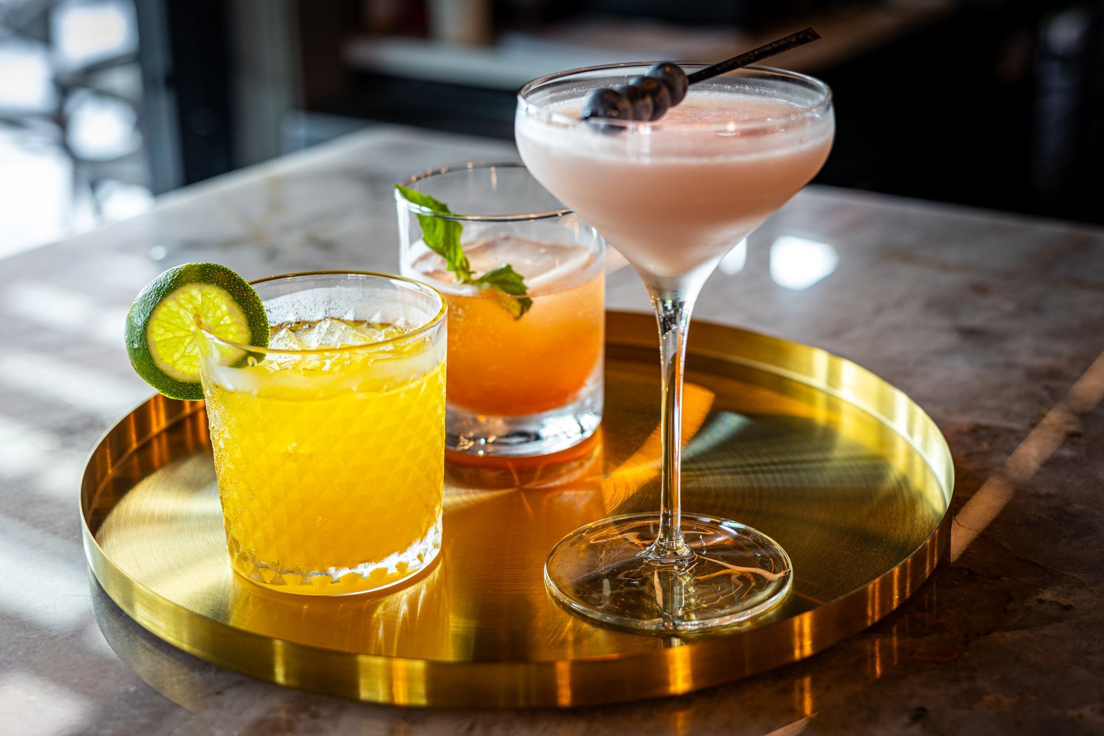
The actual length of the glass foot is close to 8.1 cm.
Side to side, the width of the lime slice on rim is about 4.6 cm.
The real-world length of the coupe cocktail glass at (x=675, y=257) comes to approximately 17.6 cm.
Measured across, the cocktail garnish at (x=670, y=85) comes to 1.3 cm.
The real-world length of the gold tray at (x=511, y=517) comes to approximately 28.9 cm.
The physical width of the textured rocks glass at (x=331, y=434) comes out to 7.5 cm.
